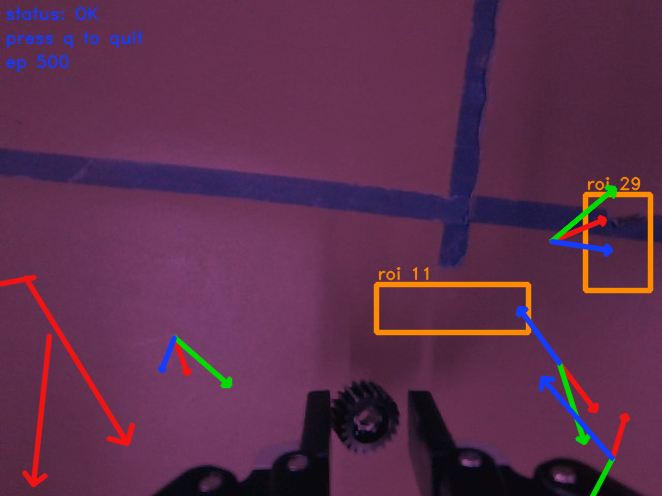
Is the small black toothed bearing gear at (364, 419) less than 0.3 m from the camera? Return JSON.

{"estimate": true}

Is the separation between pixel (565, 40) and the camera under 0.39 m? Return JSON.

{"estimate": true}

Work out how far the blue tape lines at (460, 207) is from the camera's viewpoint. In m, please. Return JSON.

{"estimate_m": 0.178}

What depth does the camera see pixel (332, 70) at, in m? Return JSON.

{"estimate_m": 0.174}

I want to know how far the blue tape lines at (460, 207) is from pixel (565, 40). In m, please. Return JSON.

{"estimate_m": 0.070}

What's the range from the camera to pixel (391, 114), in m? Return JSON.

{"estimate_m": 0.175}

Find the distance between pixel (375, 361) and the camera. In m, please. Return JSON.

{"estimate_m": 0.185}

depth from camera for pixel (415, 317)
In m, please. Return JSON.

{"estimate_m": 0.183}

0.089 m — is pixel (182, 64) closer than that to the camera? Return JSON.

{"estimate": false}

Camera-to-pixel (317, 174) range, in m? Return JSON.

{"estimate_m": 0.178}

